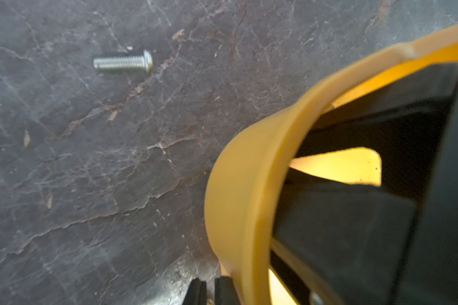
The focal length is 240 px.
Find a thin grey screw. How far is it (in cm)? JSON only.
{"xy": [110, 62], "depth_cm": 10.4}
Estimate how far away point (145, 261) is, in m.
0.11
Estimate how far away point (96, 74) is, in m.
0.10
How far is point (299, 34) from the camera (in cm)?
14.0
